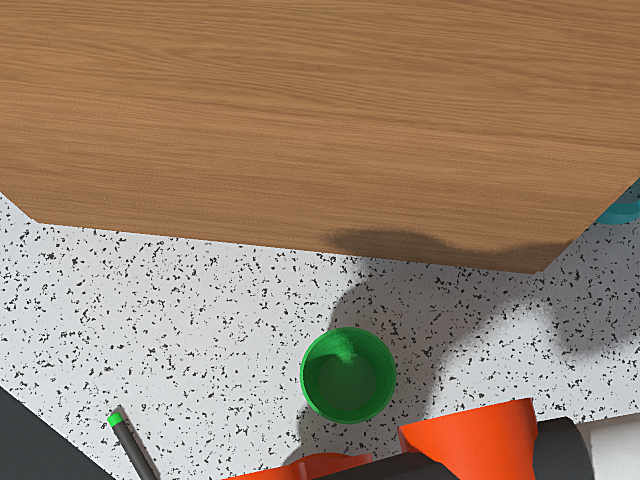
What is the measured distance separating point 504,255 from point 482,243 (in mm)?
53

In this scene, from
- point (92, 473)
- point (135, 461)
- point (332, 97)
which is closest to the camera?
point (332, 97)

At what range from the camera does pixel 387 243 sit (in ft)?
3.895

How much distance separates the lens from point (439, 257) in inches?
48.41

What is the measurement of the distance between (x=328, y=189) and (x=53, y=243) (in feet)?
1.280

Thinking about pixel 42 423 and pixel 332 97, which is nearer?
pixel 332 97

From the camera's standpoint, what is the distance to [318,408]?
1.172 meters

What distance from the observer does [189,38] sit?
80.9 centimetres

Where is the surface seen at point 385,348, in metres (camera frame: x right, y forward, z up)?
(0.059, 1.177, -0.098)

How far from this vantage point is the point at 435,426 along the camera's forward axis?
89.3 cm

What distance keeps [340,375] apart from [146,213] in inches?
9.64

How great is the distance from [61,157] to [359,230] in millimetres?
283

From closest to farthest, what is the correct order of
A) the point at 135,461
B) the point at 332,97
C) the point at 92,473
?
the point at 332,97
the point at 135,461
the point at 92,473

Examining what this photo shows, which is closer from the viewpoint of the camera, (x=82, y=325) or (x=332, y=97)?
(x=332, y=97)

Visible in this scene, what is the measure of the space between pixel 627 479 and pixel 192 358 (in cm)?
48.9

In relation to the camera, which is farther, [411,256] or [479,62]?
[411,256]

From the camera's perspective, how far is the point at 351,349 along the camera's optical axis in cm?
123.9

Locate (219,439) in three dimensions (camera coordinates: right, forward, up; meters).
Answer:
(-0.095, 1.240, -0.189)

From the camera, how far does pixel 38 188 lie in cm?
110.9

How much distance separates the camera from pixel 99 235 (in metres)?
1.276

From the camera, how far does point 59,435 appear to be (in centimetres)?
190.7

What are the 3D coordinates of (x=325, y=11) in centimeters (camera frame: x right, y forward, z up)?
(0.3, 81.1, 14.2)

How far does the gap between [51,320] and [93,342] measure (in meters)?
0.046
